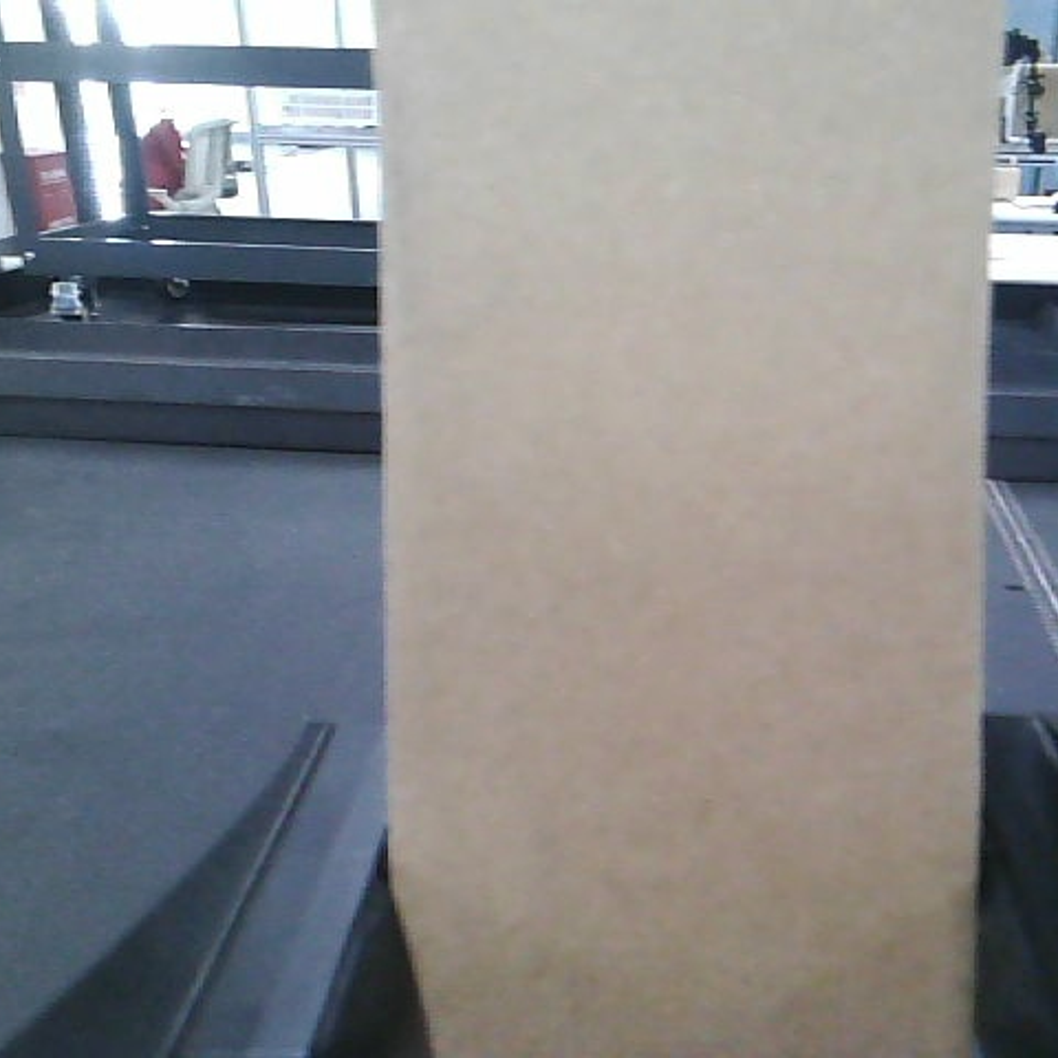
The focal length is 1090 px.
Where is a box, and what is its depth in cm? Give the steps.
Pixel: (688, 532)
Edge pixels: (384, 529), (984, 529)
Size in the image = 984 - 384 = 600 px
Actual size ≈ 5.0 cm
Depth = focal length · actual size / size in the image = 1090 · 5.0 / 600 = 9.1 cm
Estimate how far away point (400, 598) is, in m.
0.091
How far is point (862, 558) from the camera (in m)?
0.090
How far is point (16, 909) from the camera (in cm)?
48.9
